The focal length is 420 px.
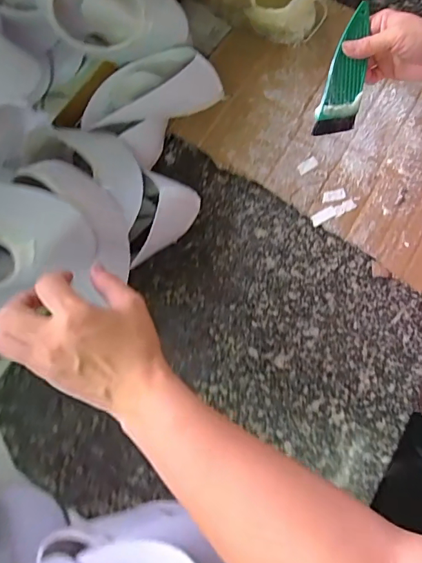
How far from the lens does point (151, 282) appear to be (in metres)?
0.504

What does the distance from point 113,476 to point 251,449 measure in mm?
240

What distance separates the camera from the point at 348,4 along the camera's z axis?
0.463 metres

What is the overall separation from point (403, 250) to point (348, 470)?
0.741 ft

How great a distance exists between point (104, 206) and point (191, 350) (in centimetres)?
17.5

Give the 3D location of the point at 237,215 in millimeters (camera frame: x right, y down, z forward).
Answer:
(35, -83, 491)

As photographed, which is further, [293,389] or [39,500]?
[39,500]

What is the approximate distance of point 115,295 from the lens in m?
0.359

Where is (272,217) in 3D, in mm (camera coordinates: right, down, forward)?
(74, -79, 481)

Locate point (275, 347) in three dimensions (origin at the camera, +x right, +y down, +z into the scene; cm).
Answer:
(7.6, 6.1, 47.7)

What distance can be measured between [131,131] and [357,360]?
35.0cm

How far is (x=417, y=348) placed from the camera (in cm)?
44.5

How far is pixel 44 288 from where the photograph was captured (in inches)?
13.47

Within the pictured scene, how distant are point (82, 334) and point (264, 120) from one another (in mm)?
301

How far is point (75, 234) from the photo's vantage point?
0.427 m

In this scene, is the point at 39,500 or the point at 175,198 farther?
the point at 39,500

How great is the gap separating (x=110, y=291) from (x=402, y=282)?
0.296 meters

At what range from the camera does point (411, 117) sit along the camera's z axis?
1.440ft

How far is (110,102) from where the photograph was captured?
487mm

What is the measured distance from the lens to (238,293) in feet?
1.603
